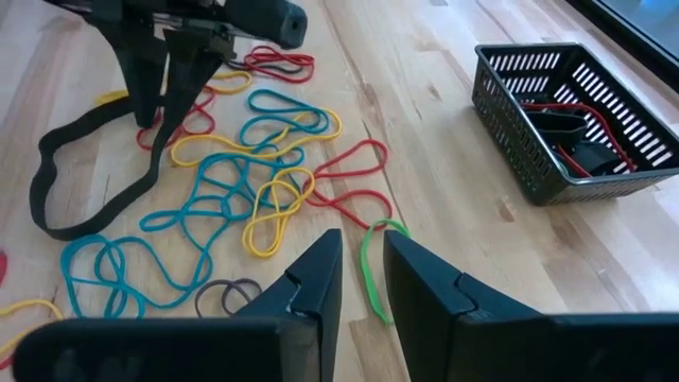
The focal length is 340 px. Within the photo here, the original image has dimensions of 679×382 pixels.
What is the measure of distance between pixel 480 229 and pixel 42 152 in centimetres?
34.0

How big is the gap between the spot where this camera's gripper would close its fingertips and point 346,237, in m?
0.14

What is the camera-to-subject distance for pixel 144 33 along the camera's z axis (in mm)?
248

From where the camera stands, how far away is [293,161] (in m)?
0.28

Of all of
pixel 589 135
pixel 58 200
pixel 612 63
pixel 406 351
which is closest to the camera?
pixel 406 351

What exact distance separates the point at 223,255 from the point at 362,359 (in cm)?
11.0

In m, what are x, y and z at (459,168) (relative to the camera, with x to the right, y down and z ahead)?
(0.103, -0.018, 0.292)

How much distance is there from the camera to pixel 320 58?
1.203 feet

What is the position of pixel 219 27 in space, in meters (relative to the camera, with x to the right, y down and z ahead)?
(-0.082, -0.112, 0.239)

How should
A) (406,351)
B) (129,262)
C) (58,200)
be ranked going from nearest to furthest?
(406,351) → (129,262) → (58,200)

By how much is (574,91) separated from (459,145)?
0.13 metres

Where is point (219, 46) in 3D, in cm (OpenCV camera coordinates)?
(-8.4, -10.2, 24.6)

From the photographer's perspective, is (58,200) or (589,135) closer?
(58,200)

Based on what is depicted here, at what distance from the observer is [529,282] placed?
0.771 feet

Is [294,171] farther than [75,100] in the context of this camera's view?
No

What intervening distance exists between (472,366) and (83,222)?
26.1 cm

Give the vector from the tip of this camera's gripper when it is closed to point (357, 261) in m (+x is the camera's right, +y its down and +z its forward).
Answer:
(0.003, 0.031, 0.126)

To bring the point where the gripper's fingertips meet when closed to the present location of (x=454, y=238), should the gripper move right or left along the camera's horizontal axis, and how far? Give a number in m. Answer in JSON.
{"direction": "right", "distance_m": 0.075}

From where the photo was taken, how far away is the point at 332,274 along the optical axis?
0.245 ft

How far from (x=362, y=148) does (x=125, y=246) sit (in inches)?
7.49

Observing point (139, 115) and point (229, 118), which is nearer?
point (139, 115)

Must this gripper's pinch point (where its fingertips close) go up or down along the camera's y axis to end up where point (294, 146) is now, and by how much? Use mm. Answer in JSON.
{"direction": "up", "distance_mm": 54}

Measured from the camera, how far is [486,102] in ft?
1.01

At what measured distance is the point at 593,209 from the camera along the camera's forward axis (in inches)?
10.83

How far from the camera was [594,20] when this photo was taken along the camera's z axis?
1.510ft

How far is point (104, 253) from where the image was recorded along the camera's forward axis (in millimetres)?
224

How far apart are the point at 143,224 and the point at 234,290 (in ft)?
0.27
